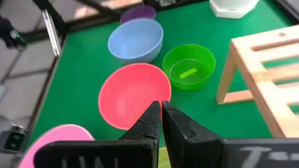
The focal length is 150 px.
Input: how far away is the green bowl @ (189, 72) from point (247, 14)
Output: 28.0 cm
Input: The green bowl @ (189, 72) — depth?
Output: 38.5 cm
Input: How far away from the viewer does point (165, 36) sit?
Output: 48.6 cm
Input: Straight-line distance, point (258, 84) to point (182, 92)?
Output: 20.7 cm
